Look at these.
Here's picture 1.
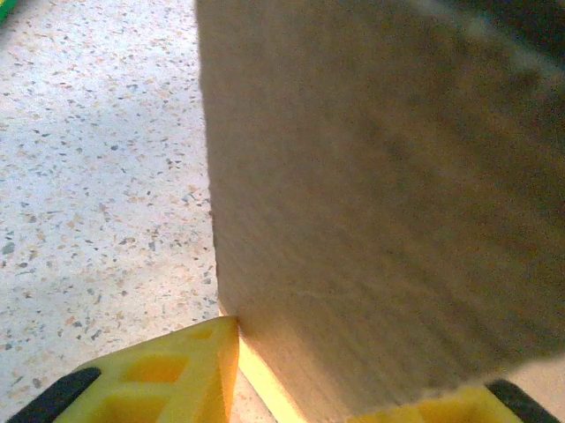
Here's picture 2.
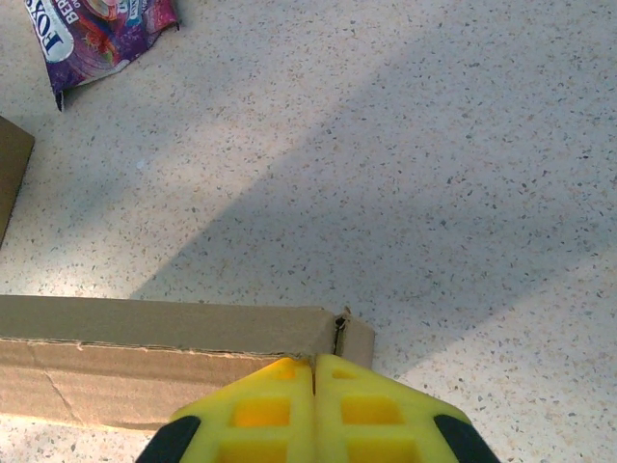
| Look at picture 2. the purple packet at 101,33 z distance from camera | 0.350 metres |
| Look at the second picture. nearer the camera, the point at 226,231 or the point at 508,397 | The point at 508,397 |
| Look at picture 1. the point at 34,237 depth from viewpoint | 0.140 metres |
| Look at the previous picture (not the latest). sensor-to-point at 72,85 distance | 0.183 metres |
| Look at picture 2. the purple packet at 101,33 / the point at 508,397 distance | 0.442 metres |
